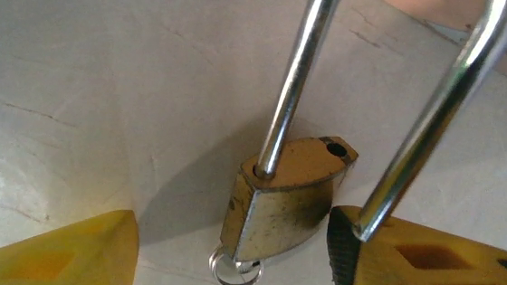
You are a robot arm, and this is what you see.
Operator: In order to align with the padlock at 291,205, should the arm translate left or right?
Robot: Right.
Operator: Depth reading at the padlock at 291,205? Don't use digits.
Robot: Three inches.
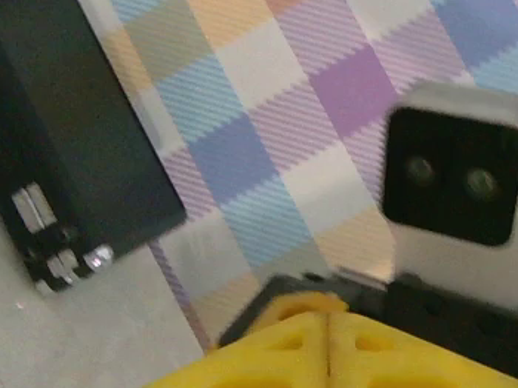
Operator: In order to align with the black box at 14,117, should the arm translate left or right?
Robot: Left.
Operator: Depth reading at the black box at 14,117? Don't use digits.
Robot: Seventeen inches.
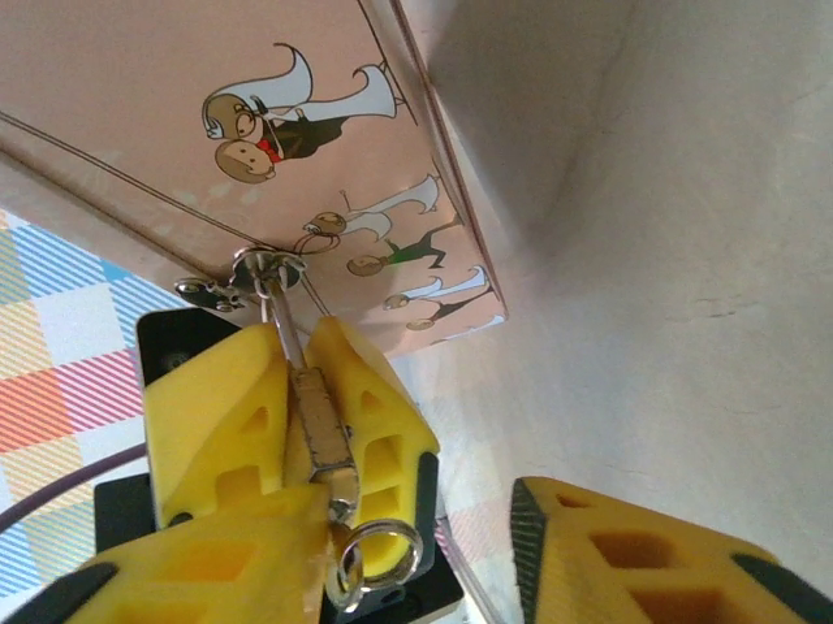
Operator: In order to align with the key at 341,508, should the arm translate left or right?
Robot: Left.
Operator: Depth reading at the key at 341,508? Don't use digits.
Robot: Four inches.
